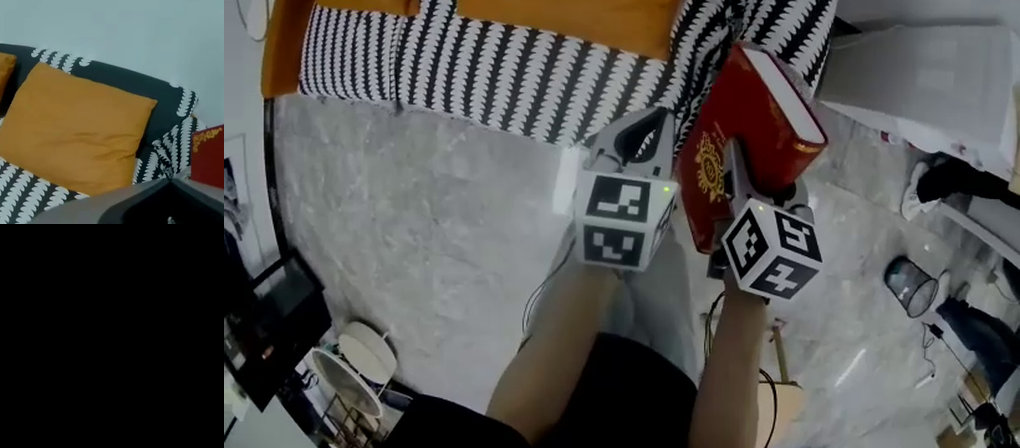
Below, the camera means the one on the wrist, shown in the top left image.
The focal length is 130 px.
Which one is farther, camera-wise: point 163,94 or point 122,166?
point 163,94
Of the two, point 191,43 and point 186,168, which one is farther back?
point 191,43
Estimate the distance between the camera and point 58,106. Report lengths in cm. Leave out the unit.
41.1
